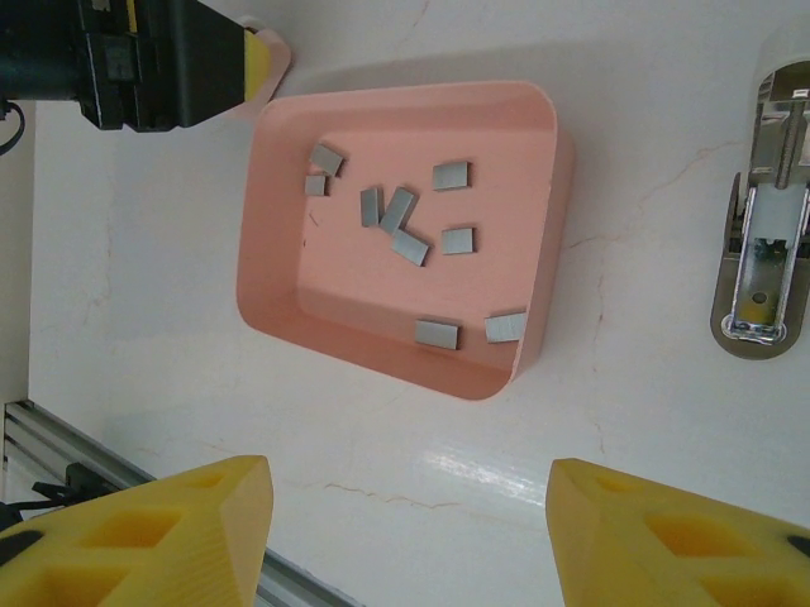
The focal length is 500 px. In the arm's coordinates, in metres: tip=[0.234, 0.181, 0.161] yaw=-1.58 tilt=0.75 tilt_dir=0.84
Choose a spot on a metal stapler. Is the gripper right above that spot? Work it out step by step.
Metal stapler: at (758, 242)
Where the gripper would land: (603, 382)
Gap right in the picture ≈ 0.055 m
Gap up in the picture ≈ 0.056 m
Picture right, in the arm's axes = (cos(yaw), sin(yaw)) = (cos(-1.58), sin(-1.58)) = (-0.009, -1.000)
Picture up, in the arm's axes = (-sin(yaw), cos(yaw)) = (1.000, -0.009)
Move = gap right × picture right + gap up × picture up = 0.055 × (-0.009, -1.000) + 0.056 × (1.000, -0.009) = (0.056, -0.056) m
Target = tip + move = (0.234, 0.181) + (0.056, -0.056) = (0.290, 0.125) m
Length of the move = √(0.056² + (-0.056)²) = 0.079 m
Lined up (within 0.02 m)? 0.079 ≥ 0.02, so no
